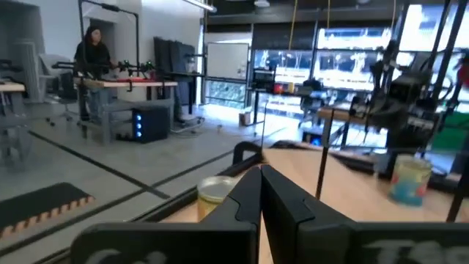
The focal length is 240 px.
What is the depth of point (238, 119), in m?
4.70
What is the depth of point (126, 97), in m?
3.51
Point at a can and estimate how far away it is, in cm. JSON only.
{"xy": [412, 168], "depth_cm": 51.1}
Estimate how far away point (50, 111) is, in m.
3.96
